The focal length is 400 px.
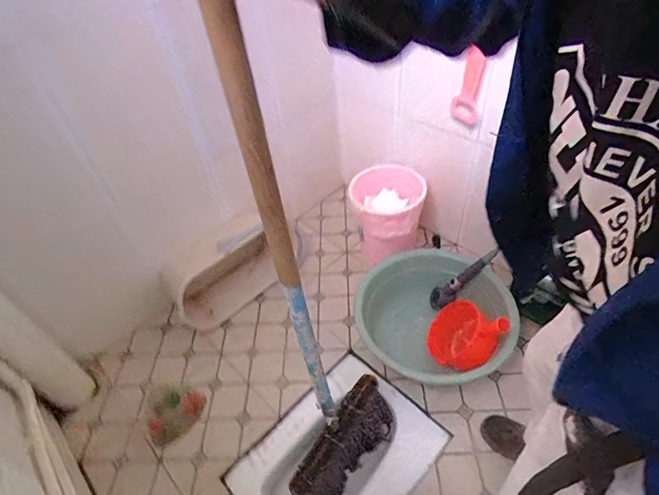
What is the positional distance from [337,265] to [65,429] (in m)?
0.96

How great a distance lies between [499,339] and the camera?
1050 mm

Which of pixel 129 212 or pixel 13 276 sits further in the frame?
pixel 129 212

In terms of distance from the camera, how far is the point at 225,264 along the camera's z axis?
1.48m

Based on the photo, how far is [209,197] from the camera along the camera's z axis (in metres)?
1.32

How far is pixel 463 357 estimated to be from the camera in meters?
1.06

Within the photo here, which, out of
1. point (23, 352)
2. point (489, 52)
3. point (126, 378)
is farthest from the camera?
point (126, 378)

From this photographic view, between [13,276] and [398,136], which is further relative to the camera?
[398,136]

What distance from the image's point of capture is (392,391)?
1152 mm

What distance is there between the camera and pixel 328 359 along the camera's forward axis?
4.122 feet

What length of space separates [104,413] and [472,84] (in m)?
1.44

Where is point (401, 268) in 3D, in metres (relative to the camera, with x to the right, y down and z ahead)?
(0.237, 0.070, 1.305)

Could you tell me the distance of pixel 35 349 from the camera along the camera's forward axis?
112.0 centimetres

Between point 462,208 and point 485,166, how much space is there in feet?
0.56

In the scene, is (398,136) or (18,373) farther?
(398,136)

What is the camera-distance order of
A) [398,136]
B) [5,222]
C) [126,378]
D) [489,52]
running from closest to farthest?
[489,52] → [5,222] → [126,378] → [398,136]

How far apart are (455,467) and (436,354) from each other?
0.28 metres

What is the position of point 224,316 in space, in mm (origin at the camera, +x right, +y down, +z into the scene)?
(-360, 236, 1369)

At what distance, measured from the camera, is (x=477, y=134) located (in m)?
1.20

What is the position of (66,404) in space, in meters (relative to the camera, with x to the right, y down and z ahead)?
(-0.769, 0.460, 1.165)

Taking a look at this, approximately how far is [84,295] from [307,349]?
3.215 ft

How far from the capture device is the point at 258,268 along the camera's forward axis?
4.990 feet

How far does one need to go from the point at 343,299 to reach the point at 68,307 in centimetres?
87.8
